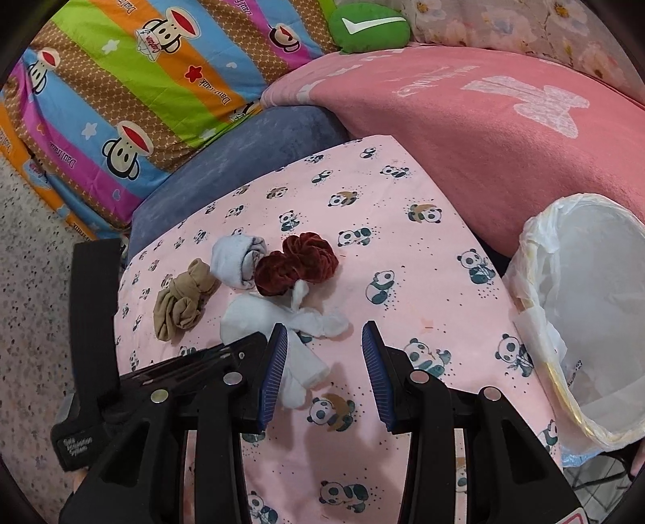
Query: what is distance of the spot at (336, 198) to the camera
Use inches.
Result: Roughly 11.5in.
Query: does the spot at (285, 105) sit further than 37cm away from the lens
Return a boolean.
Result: True
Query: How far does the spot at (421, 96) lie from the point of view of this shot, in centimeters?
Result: I'd estimate 31.1cm.
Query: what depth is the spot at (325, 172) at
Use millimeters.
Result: I'd say 334mm.
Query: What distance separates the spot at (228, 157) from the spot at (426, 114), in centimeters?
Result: Just about 51.7cm.
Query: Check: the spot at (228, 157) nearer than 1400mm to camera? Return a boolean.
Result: True
